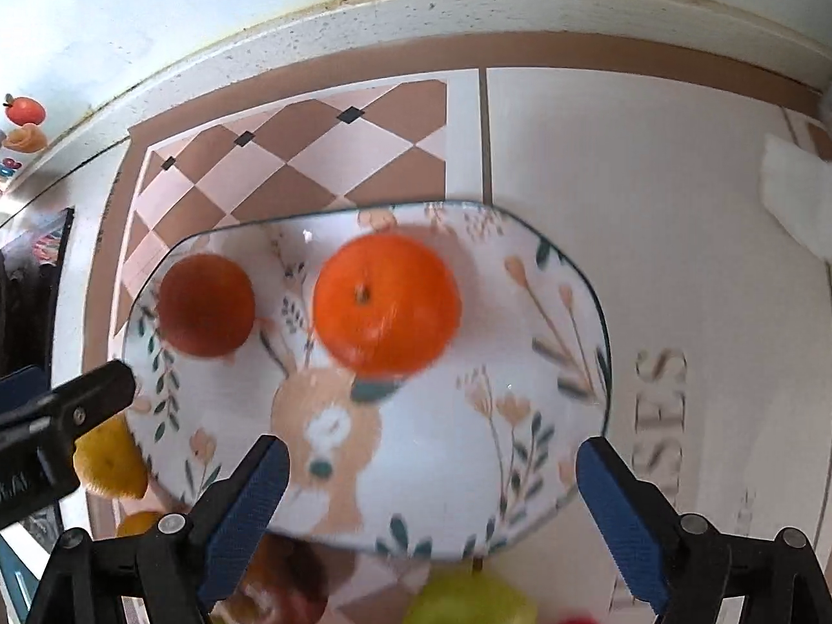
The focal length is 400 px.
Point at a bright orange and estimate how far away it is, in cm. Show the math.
Position in the image: (385, 302)
Endpoints: (333, 254), (436, 357)
Size in pixels = √((436 − 333)² + (357 − 254)²) = 146 px
True size ≈ 5.8 cm
Distance = focal length × true size / size in pixels = 400 × 5.8 / 146 = 15.9 cm
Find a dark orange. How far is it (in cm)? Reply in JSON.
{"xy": [206, 297], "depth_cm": 16.5}
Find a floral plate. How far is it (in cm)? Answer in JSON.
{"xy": [446, 462], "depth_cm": 18.1}
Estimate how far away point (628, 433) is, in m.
0.174
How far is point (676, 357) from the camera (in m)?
0.173
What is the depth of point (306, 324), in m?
0.204
